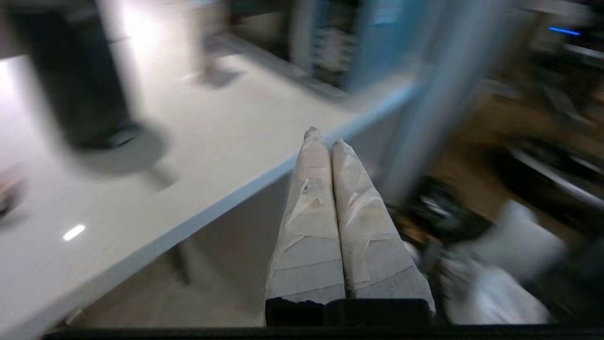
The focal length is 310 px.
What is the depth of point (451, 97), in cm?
82.6
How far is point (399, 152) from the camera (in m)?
0.990
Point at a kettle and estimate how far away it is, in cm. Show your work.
Pixel: (78, 76)
Endpoints: (40, 80), (112, 57)
Span in the image = √((112 - 40)² + (80 - 57)²) = 76 px
Physical span ≈ 10.2 cm
Depth = focal length · physical span / span in the image = 310 · 10.2 / 76 = 41.6 cm
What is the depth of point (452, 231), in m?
1.173
